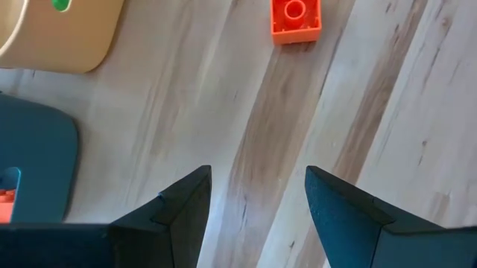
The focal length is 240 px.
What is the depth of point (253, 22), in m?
0.185
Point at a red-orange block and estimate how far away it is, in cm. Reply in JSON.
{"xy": [295, 16], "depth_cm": 16.3}
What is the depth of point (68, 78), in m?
0.221
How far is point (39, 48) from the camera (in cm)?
14.9
